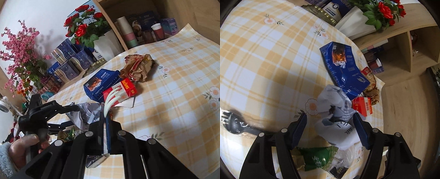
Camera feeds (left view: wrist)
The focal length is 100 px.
Q1. closer one? the spot at column 116, row 76 / the spot at column 51, row 51
A1. the spot at column 116, row 76

Q2. Is it more than 0.2 meters from the camera to the paper bag seen at column 87, row 112?
A2. yes

Q3. Work out how far the spot at column 44, row 88 is from the camera's viewpoint. Give it in meters.
A3. 0.748 meters

